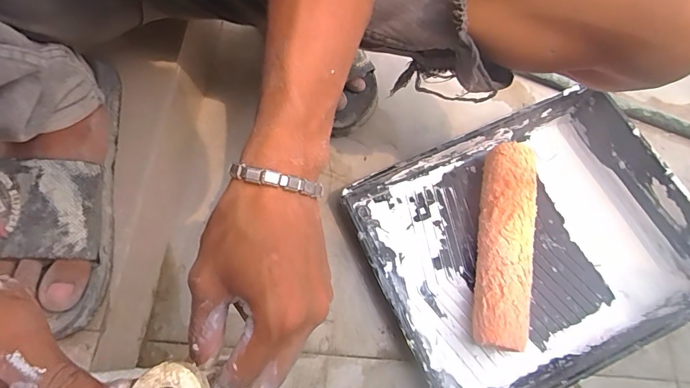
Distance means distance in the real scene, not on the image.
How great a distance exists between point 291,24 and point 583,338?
446mm

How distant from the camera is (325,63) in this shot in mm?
236

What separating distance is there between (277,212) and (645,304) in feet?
1.62

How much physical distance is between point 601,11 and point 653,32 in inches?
1.37

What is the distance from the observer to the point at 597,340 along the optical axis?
451 millimetres

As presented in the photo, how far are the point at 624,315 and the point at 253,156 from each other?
0.47 meters

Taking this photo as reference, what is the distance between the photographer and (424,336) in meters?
0.44

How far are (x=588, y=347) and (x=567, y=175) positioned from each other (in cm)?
22.3

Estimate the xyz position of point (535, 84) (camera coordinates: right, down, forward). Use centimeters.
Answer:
(27.9, -16.1, 60.1)

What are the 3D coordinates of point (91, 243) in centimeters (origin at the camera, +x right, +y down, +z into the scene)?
(-21.5, 4.2, 34.9)

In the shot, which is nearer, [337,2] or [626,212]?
[337,2]

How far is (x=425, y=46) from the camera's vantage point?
29.6cm

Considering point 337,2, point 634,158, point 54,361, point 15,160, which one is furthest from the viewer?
point 634,158

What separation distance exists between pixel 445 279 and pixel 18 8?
1.446 feet

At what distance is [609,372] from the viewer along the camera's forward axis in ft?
1.53

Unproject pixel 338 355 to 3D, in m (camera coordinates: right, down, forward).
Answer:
(-0.007, 0.176, 0.448)

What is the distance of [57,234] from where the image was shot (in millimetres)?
332

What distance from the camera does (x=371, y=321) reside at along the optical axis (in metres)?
0.46

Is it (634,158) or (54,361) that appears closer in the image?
(54,361)

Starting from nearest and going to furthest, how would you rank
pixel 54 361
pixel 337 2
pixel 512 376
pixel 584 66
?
1. pixel 54 361
2. pixel 337 2
3. pixel 584 66
4. pixel 512 376

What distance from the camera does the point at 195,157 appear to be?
518 mm

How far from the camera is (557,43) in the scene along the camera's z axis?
261 mm
